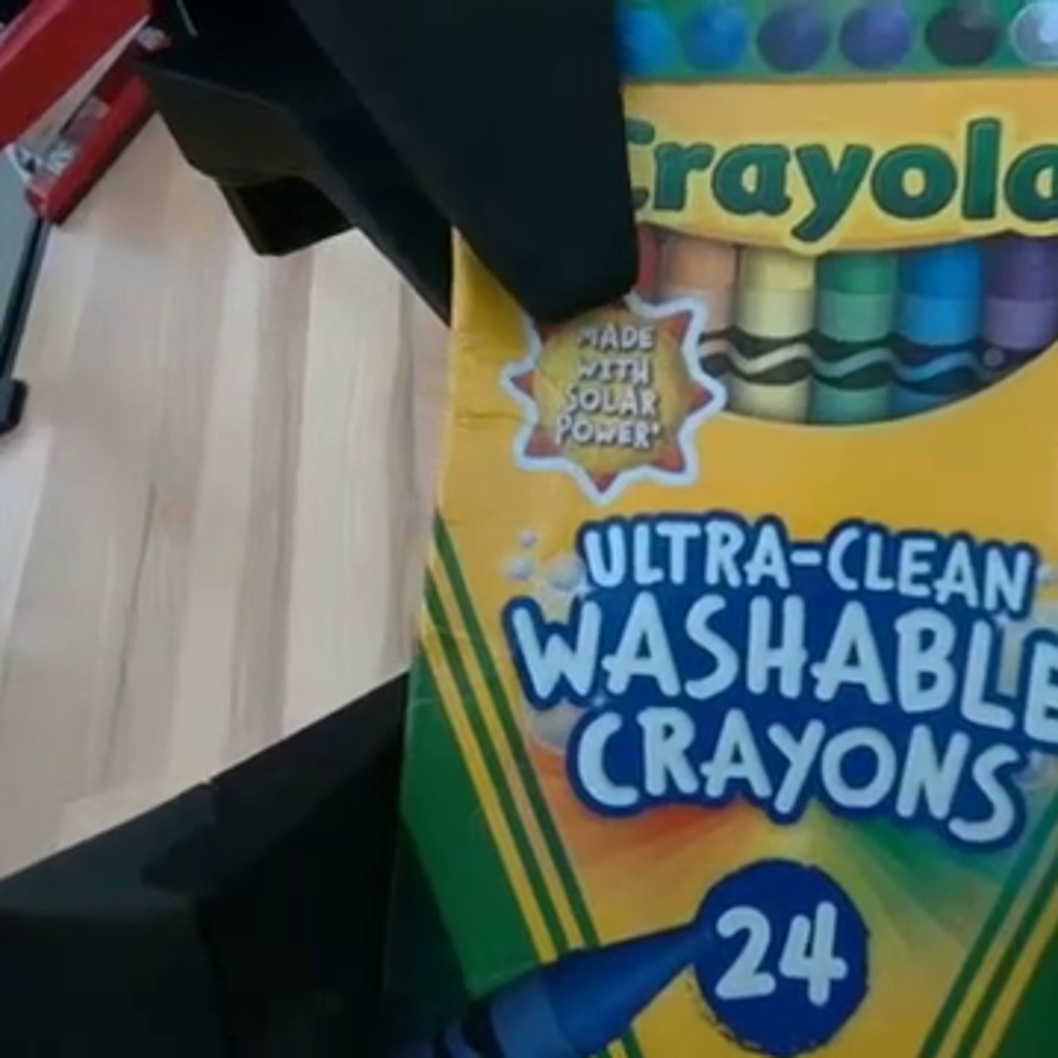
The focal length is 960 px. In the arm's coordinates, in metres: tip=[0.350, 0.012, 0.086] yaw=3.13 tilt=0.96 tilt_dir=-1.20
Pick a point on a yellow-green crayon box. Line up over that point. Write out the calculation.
Yellow-green crayon box: at (791, 779)
Going straight down, the gripper lands at: (747, 696)
Offset right in the image ≈ 0.012 m
Offset up in the image ≈ -0.015 m
Image right, in the arm's axes = (cos(yaw), sin(yaw)) = (cos(3.13), sin(3.13)) = (-1.000, 0.012)
Image up, in the arm's axes = (-sin(yaw), cos(yaw)) = (-0.012, -1.000)
Move = offset right × image right + offset up × image up = 0.012 × (-1.000, 0.012) + (-0.015) × (-0.012, -1.000) = (-0.012, 0.015) m
Goal = tip + move = (0.350, 0.012) + (-0.012, 0.015) = (0.338, 0.027) m
Length of the move = √((-0.012)² + 0.015²) = 0.019 m
Lined up before the move (within 0.02 m)? 0.019 < 0.02, so yes
